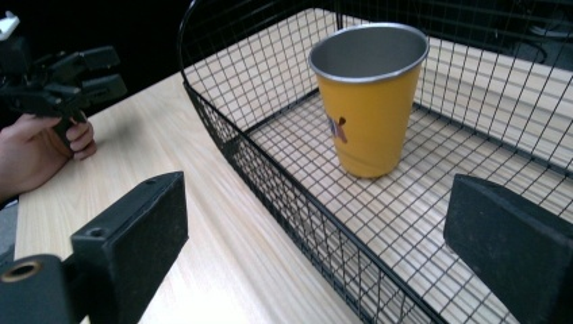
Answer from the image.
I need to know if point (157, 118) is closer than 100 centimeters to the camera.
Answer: yes
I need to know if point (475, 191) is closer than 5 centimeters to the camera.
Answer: no
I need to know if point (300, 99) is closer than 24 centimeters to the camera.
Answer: no
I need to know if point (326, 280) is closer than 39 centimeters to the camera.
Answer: yes
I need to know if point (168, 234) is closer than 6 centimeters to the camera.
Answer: no
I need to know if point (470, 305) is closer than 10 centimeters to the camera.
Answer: no
